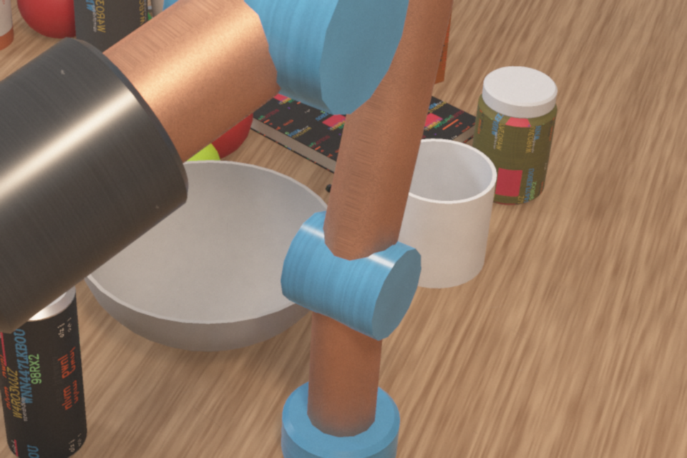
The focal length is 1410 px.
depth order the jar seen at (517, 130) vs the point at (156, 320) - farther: jar seen at (517, 130)
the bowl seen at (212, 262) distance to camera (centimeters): 110.1
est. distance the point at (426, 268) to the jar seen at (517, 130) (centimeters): 14.2
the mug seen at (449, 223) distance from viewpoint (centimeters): 106.0
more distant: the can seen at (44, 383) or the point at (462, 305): point at (462, 305)
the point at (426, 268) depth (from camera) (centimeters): 108.7
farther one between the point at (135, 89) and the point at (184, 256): point at (184, 256)
